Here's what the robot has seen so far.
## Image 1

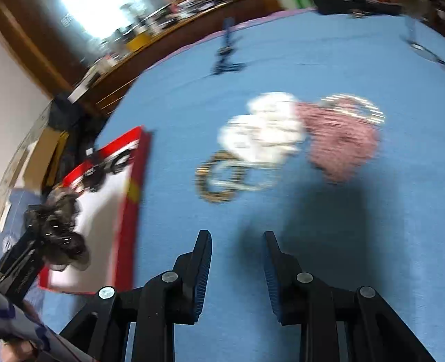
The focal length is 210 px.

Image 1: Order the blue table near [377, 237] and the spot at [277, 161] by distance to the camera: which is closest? blue table near [377, 237]
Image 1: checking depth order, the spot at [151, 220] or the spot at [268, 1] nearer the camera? spot at [151, 220]
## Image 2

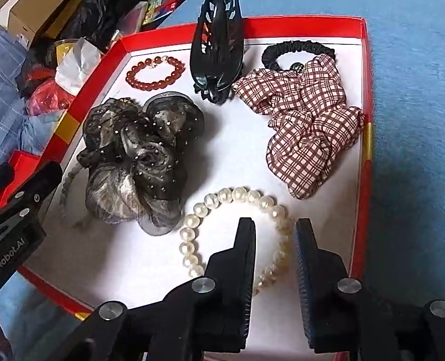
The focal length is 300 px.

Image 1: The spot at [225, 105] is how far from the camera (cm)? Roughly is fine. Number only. 30
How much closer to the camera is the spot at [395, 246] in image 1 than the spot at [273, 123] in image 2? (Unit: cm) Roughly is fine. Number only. 7
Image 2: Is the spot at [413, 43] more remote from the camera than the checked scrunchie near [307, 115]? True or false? true
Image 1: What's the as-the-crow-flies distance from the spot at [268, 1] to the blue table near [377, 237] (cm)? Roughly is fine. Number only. 82
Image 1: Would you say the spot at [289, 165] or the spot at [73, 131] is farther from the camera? spot at [73, 131]
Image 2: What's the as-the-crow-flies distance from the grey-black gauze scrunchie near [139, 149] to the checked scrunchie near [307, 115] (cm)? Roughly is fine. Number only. 10
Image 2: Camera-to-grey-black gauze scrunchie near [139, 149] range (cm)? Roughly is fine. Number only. 18
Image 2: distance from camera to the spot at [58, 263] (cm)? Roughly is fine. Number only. 22
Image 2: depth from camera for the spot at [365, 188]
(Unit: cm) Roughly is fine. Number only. 14
